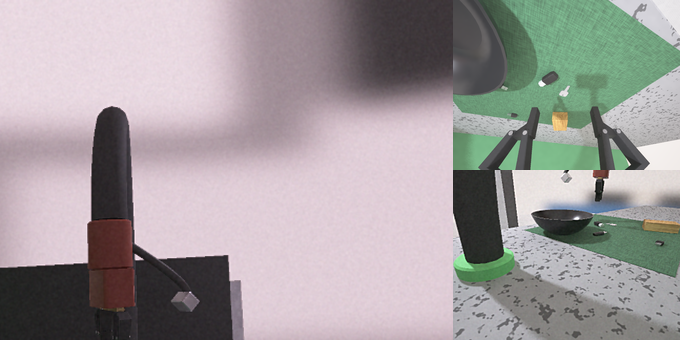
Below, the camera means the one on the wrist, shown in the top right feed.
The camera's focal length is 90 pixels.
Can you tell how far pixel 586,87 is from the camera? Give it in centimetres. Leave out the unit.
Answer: 21.9
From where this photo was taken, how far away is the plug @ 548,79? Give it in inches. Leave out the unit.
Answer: 7.1
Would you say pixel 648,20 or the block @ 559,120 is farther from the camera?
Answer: block @ 559,120
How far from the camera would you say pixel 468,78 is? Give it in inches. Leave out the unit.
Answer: 6.0
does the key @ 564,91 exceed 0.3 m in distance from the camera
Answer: no
